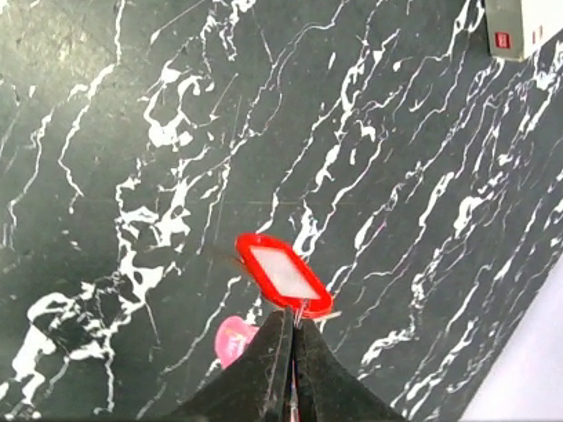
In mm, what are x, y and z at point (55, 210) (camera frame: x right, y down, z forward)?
(-110, 0, 268)

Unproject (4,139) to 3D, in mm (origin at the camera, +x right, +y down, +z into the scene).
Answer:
(-122, -31, 245)

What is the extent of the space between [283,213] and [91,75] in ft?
0.48

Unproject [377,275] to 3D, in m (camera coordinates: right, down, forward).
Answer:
(0.079, 0.053, 0.439)

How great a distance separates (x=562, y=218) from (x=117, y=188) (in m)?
0.53

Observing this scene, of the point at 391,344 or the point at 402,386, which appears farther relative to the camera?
the point at 402,386

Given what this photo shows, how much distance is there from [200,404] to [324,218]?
302 mm

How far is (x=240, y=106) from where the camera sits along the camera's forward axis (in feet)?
1.03

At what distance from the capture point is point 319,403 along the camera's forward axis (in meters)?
0.08

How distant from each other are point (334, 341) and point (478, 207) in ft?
0.62

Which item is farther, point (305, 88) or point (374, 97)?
point (374, 97)

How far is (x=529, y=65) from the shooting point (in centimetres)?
47.2

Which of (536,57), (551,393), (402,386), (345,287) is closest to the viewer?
(345,287)

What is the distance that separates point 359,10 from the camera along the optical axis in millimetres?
342

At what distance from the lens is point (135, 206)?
292mm

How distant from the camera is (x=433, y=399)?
0.57 metres

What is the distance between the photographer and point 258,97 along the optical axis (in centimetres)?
31.8

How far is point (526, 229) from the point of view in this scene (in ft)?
1.88

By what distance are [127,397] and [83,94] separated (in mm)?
183

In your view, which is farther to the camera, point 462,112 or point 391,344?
point 391,344

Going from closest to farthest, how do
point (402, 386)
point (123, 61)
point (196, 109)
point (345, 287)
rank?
point (123, 61)
point (196, 109)
point (345, 287)
point (402, 386)

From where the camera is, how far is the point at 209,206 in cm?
32.0

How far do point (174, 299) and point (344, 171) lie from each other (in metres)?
0.14
